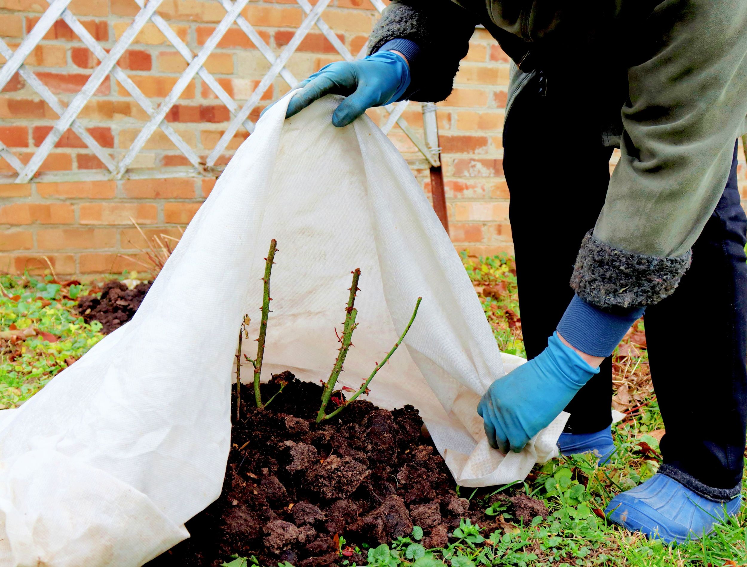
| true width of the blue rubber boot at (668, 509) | 0.1 m |
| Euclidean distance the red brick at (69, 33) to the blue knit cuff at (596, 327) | 1.8 m |
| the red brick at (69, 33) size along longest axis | 0.2 m |
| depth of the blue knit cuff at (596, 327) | 1.3 m |
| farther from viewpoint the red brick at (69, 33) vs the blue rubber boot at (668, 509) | the red brick |
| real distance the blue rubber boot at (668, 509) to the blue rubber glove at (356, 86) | 0.9 m |
